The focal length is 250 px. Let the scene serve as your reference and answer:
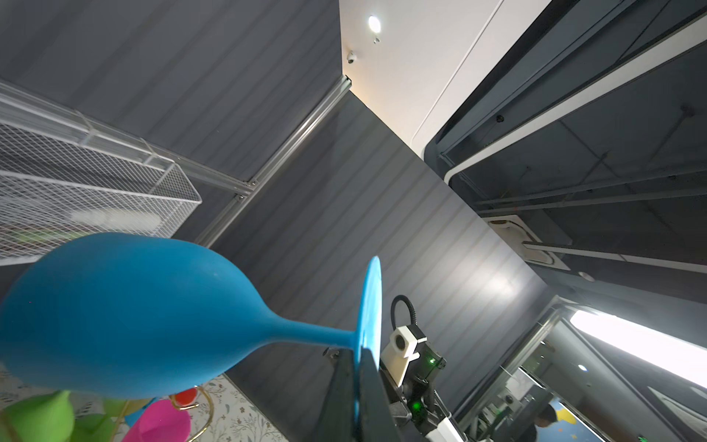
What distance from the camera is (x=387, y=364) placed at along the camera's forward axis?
39.4 centimetres

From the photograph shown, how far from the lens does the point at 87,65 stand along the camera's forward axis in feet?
0.970

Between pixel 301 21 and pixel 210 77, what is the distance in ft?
0.718

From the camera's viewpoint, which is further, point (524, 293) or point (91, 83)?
point (524, 293)

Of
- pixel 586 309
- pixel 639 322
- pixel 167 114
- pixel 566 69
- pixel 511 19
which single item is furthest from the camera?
pixel 566 69

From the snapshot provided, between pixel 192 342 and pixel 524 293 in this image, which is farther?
pixel 524 293

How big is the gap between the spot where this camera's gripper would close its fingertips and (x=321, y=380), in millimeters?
887

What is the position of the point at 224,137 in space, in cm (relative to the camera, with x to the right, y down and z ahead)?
(-30.3, -18.4, 58.0)

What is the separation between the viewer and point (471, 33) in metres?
1.702

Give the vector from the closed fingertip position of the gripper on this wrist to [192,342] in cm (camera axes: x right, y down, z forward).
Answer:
(-7.1, -0.1, 1.6)

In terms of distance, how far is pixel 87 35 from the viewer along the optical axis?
0.277m

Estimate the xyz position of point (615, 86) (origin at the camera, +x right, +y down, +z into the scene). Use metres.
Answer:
(1.357, -0.658, 1.283)

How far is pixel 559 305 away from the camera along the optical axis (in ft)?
2.724

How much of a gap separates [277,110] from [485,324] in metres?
0.916

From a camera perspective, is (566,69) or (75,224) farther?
(566,69)

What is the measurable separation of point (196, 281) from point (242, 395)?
0.867 meters

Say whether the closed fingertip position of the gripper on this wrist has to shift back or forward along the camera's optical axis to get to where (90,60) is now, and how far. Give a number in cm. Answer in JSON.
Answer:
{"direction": "forward", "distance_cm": 20.0}

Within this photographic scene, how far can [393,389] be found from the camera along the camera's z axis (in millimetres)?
370

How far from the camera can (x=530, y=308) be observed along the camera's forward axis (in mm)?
851

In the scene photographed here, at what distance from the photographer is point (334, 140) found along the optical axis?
859 millimetres

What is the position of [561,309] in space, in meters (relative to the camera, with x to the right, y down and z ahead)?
(0.686, 0.272, 0.817)

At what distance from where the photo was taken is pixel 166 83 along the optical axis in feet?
1.260

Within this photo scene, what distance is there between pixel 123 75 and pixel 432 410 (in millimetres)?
710

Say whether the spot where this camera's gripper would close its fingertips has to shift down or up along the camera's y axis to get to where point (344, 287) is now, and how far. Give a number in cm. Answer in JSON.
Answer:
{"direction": "down", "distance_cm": 16.0}

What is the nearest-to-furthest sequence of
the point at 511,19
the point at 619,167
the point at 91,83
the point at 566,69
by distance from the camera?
the point at 91,83 < the point at 511,19 < the point at 566,69 < the point at 619,167

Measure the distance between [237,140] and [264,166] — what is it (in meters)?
0.214

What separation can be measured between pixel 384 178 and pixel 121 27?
68.2cm
